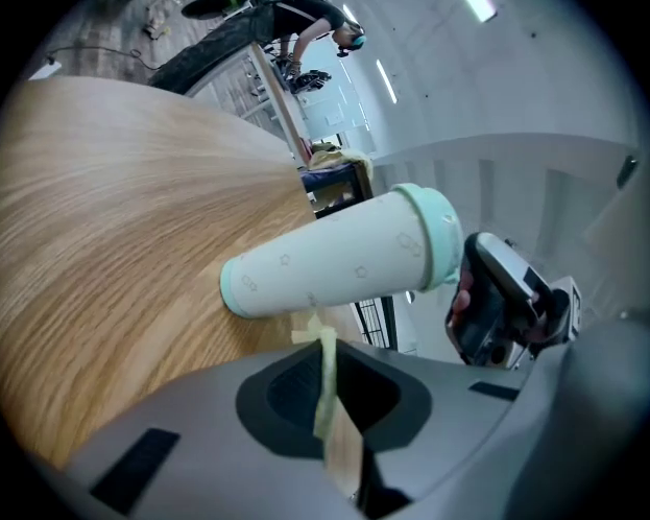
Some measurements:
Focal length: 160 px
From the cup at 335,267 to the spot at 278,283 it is 4 centimetres.
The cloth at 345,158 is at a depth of 62 centimetres.
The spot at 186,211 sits 10 centimetres from the camera.
